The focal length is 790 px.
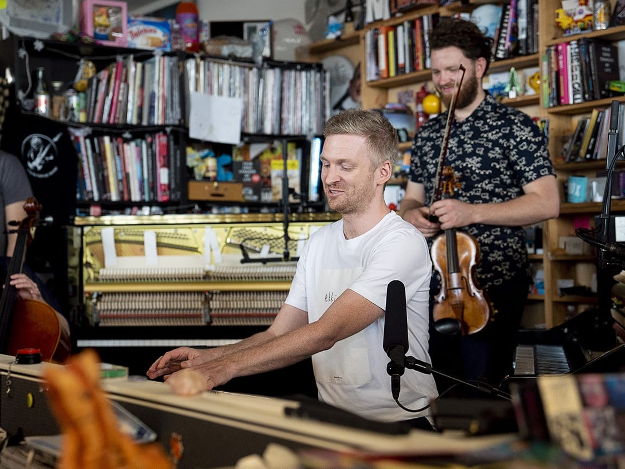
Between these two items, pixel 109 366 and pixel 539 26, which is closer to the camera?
pixel 109 366

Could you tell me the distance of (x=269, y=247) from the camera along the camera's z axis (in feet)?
12.7

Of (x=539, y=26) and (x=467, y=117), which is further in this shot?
(x=539, y=26)

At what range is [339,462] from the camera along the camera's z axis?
80 cm

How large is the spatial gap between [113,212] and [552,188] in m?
3.29

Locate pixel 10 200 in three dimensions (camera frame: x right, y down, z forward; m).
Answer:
(-1.50, -0.17, 3.96)

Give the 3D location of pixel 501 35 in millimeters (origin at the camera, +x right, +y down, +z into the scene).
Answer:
(1176, -1237, 4944)

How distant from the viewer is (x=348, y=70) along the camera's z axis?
20.2 feet

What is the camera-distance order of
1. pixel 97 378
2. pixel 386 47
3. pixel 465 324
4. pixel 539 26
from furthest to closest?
pixel 386 47 → pixel 539 26 → pixel 465 324 → pixel 97 378

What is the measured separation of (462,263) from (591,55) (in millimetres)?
2296

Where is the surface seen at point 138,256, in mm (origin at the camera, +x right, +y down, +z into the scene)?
(-853, 109, 3907)

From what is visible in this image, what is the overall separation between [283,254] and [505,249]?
4.16 feet

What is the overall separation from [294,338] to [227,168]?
3.89 metres

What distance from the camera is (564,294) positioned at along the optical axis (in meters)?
4.65

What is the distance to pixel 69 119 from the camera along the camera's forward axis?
5.03 m

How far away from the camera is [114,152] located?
5194mm

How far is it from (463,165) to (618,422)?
88.4 inches

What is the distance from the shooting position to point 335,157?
86.2 inches

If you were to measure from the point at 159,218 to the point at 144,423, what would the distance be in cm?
272

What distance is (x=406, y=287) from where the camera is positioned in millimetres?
2087

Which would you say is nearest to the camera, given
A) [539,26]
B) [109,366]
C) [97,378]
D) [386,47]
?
[97,378]

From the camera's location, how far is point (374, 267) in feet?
6.64

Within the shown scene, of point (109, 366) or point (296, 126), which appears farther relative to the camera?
point (296, 126)
